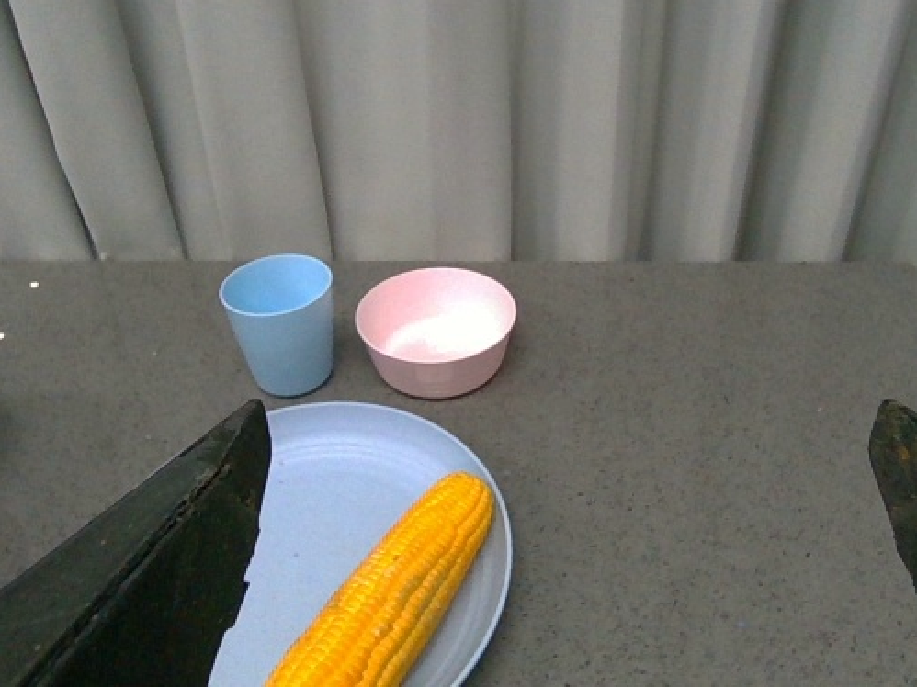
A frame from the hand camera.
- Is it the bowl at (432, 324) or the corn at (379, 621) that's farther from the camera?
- The bowl
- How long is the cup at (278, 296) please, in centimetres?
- ~10.5 centimetres
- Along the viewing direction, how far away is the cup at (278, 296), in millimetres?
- ~560 millimetres
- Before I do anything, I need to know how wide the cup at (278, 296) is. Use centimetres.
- ~6.9 centimetres
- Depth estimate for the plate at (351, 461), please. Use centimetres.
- ~47.4 centimetres
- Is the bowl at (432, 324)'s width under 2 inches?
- No
